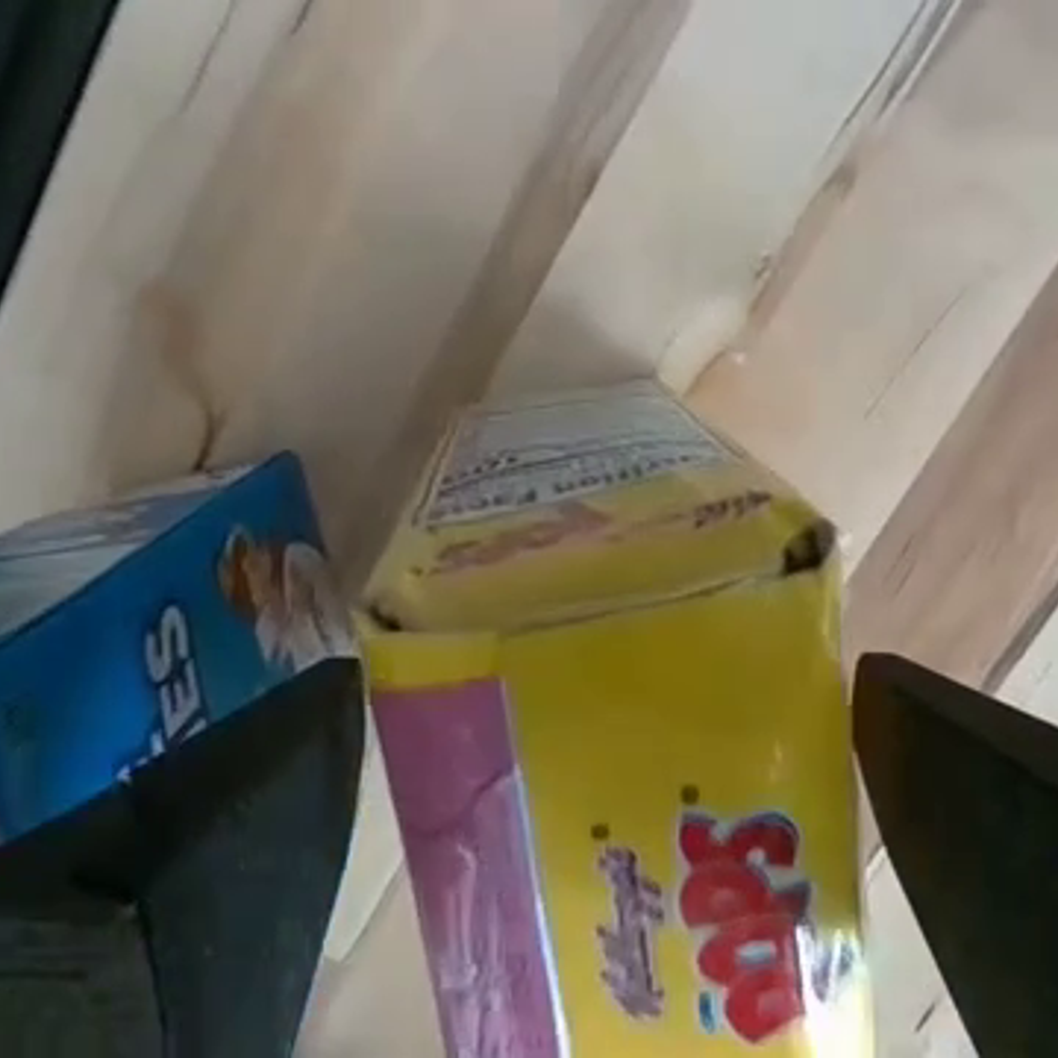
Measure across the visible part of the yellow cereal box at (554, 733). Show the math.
Physical size ≈ 4.1 cm
Edge pixels: (382, 745), (848, 713)
Size in pixels = √((848 - 382)² + (745 - 713)²) = 467 px
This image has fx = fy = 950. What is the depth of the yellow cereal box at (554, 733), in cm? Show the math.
Distance = focal length × physical size / size in pixels = 950 × 4.1 / 467 = 8.3 cm
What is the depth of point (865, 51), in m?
0.179
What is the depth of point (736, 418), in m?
0.197
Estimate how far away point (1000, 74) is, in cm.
18.0
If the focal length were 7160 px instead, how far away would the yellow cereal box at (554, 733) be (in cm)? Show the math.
Distance = focal length × physical size / size in pixels = 7160 × 4.1 / 467 = 62.9 cm
